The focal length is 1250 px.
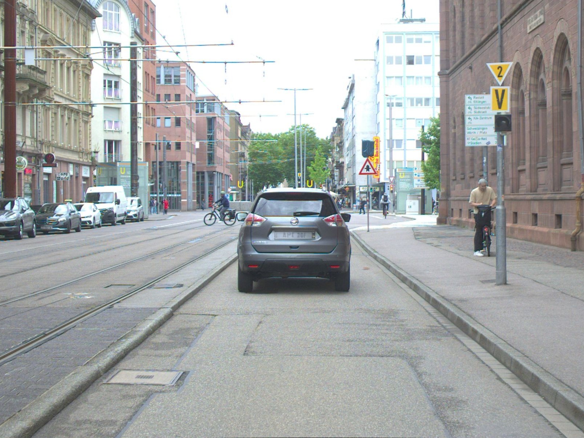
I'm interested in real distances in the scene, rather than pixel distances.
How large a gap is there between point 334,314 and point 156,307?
235cm

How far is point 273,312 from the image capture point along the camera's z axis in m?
16.7

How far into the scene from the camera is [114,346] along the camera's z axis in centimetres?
1202

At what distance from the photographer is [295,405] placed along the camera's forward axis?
929 cm

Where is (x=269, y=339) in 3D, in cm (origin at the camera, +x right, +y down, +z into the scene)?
(-24, 129, 1352)

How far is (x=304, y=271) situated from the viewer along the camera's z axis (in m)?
19.0

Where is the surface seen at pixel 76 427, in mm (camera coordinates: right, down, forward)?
(-1446, 1391, 8417)

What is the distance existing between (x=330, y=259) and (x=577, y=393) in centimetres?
1005

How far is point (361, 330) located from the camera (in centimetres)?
1460

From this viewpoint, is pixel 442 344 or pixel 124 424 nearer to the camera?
pixel 124 424

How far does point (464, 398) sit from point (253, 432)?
2.18 metres

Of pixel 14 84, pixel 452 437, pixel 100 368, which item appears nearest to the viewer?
pixel 452 437

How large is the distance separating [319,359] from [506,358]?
1781mm

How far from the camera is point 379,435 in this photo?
8137 mm

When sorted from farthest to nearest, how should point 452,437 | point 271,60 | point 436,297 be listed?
1. point 271,60
2. point 436,297
3. point 452,437

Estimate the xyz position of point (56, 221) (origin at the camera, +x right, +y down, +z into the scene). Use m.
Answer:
(-11.01, 0.11, 58.63)

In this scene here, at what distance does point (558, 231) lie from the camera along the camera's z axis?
34120 millimetres

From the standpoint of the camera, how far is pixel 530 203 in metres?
38.8

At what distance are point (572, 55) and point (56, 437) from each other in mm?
27915

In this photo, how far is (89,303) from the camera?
56.3 feet

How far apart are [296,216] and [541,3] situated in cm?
2075

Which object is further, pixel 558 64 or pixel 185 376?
pixel 558 64

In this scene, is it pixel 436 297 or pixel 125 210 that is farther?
pixel 125 210
